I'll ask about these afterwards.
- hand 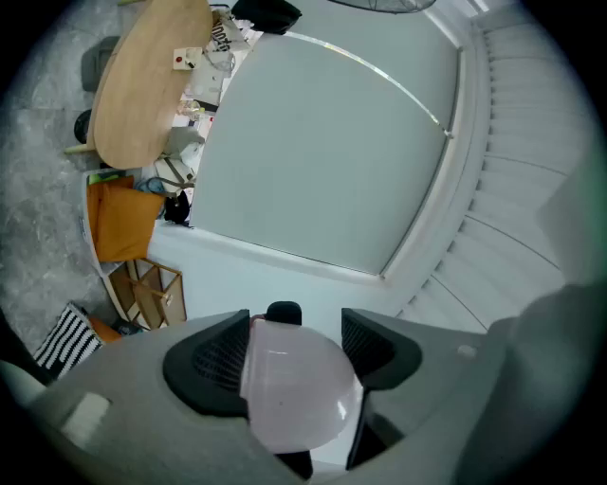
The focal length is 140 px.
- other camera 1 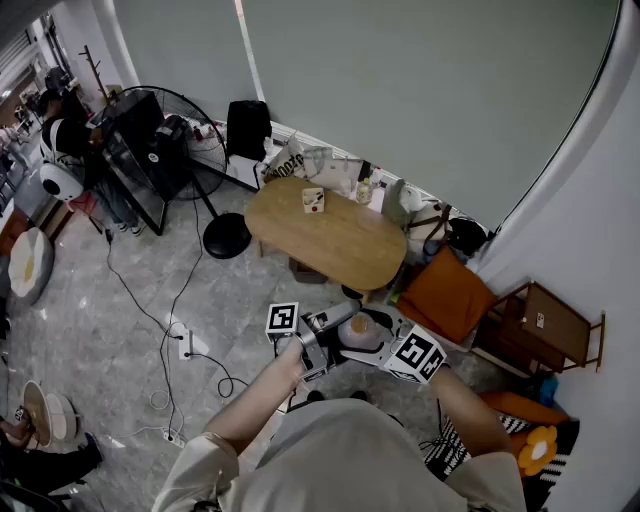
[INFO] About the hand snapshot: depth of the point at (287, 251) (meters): 1.207
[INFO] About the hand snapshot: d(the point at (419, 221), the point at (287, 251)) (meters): 1.376
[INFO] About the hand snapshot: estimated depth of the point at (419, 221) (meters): 1.230
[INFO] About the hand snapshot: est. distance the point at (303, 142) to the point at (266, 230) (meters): 0.707
